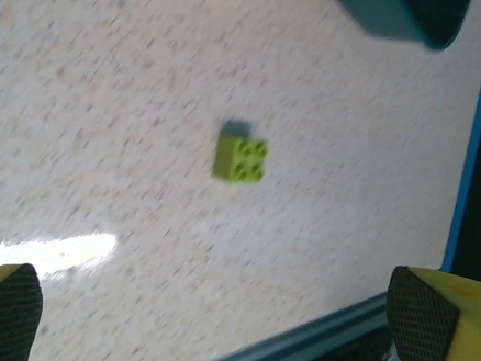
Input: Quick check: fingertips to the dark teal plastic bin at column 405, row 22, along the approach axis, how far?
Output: 259mm.
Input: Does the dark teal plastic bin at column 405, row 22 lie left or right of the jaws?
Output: Right.
